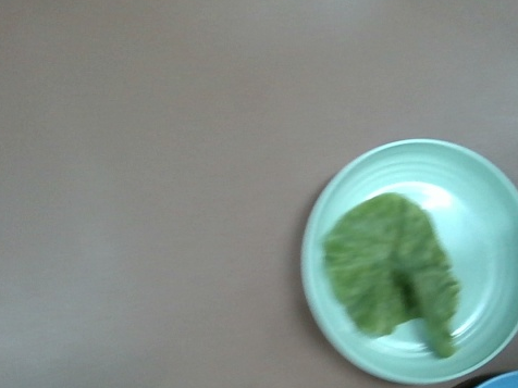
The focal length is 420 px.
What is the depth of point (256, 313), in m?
0.343
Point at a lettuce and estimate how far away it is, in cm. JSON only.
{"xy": [392, 265], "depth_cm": 34.1}
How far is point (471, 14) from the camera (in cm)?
38.2
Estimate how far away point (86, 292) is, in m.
0.325
